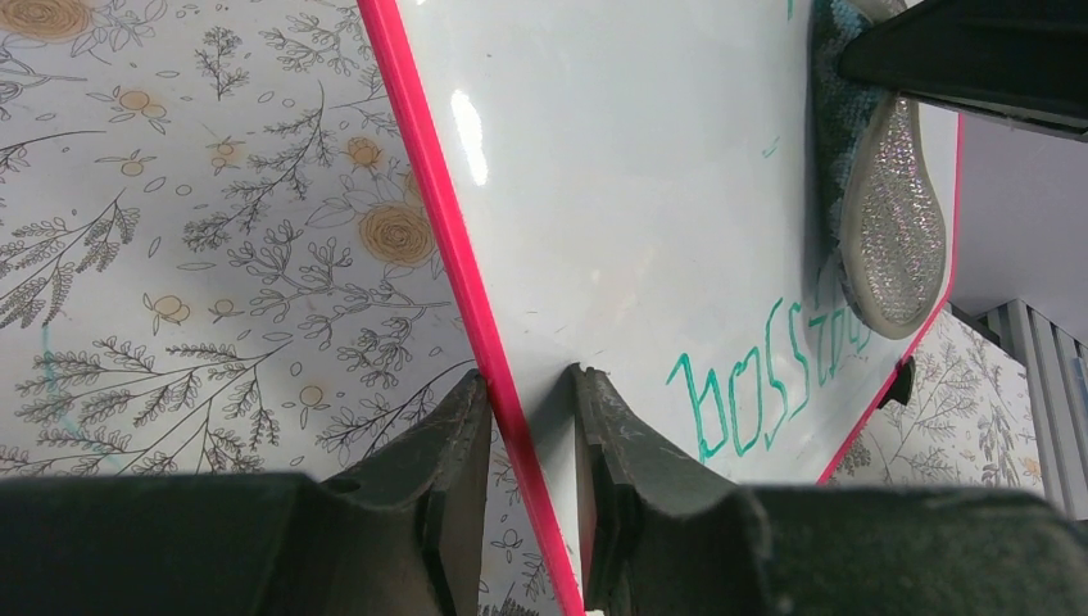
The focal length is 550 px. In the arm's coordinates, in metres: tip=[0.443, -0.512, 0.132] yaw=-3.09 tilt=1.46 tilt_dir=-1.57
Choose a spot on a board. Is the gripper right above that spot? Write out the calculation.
Board: pixel (602, 118)
Going straight down, the gripper lands at: (538, 383)
Error right in the image ≈ -0.004 m
Error up in the image ≈ 0.048 m
Image right, in the arm's axes = (cos(yaw), sin(yaw)) = (cos(-3.09), sin(-3.09)) = (-0.999, -0.052)
Image up, in the arm's axes = (-sin(yaw), cos(yaw)) = (0.052, -0.999)
Move = error right × image right + error up × image up = -0.004 × (-0.999, -0.052) + 0.048 × (0.052, -0.999) = (0.006, -0.048) m
New position = tip + move = (0.443, -0.512) + (0.006, -0.048) = (0.449, -0.560) m
Length of the move = √(0.006² + (-0.048)²) = 0.048 m
Lined up (within 0.02 m)? 0.048 ≥ 0.02, so no
